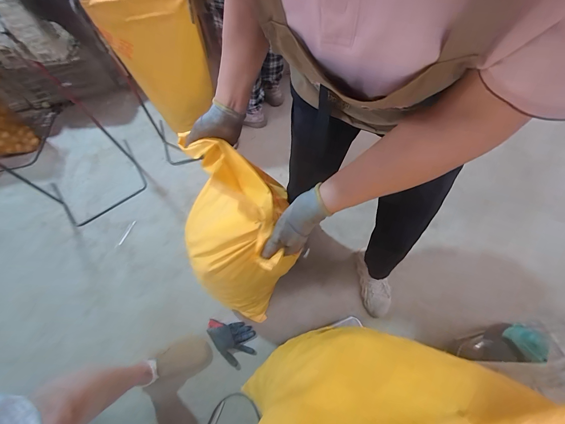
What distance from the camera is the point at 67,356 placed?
89.1 cm

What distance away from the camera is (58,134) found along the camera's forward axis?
1472mm

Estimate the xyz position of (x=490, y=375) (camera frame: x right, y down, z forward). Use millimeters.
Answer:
(241, 189, 317)

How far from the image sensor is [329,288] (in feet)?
3.409

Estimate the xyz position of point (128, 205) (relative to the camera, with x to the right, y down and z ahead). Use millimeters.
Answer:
(-724, -28, 1286)

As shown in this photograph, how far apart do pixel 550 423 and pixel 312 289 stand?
0.841m

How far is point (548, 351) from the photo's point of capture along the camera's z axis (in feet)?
2.599

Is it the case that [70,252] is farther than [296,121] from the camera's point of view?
Yes

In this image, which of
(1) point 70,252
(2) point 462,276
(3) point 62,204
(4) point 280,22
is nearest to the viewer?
(4) point 280,22

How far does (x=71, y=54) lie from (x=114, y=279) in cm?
107.0

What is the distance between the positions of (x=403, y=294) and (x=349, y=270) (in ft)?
0.713

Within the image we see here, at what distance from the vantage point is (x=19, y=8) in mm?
1031

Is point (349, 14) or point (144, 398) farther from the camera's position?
point (144, 398)

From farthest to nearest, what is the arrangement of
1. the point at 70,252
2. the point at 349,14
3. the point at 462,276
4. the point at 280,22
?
the point at 70,252 → the point at 462,276 → the point at 280,22 → the point at 349,14

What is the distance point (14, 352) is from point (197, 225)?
0.875m

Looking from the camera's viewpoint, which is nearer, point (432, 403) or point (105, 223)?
point (432, 403)

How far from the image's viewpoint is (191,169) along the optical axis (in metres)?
1.336

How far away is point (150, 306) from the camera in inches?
40.06

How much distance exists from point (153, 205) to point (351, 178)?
1.141 meters

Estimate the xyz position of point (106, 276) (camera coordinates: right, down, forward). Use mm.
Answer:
(-717, 264, 1114)

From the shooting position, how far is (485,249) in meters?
1.072

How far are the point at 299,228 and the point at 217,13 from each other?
968 millimetres

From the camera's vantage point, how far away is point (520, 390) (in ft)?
0.927
